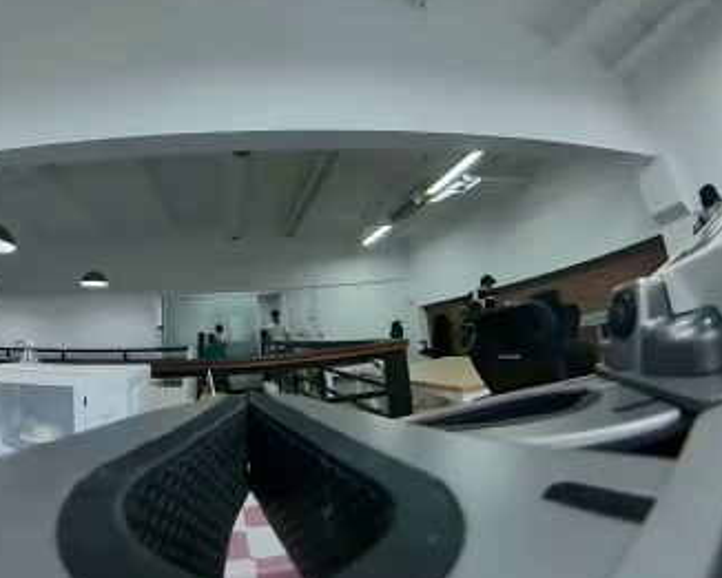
- the spot at (251, 21) vs the spot at (519, 178), which is further away
Tell me briefly.
- The more distant is the spot at (519, 178).
- Under 10 metres from the camera, the spot at (368, 328)?
- yes
- What's farther from the viewpoint: the spot at (441, 27) or the spot at (164, 127)? Tell me briefly.
- That's the spot at (441, 27).
